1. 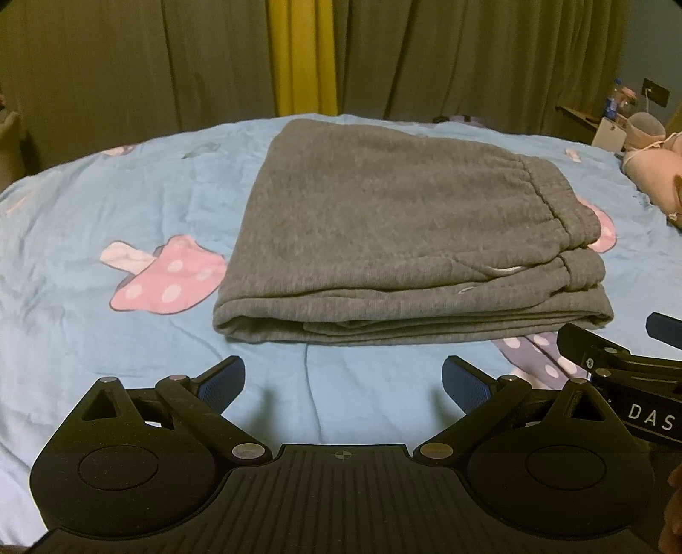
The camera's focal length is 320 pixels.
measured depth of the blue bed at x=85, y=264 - 9.6 inches
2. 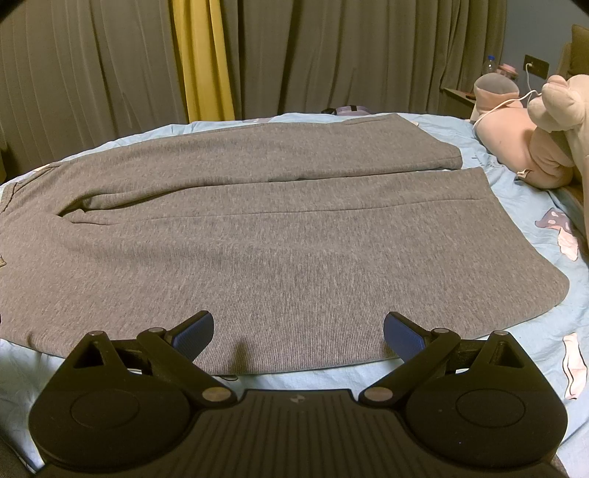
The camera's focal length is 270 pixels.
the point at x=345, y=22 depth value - 31.2 inches
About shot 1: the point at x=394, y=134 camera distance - 11.9 inches
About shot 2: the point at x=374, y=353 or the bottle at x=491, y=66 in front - The point at x=374, y=353
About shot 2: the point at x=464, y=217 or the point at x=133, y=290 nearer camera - The point at x=133, y=290
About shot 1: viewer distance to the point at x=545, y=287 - 7.9 inches
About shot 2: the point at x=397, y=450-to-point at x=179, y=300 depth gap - 6.7 inches
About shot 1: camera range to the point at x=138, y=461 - 1.9 inches
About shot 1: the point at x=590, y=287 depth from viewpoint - 8.3 inches
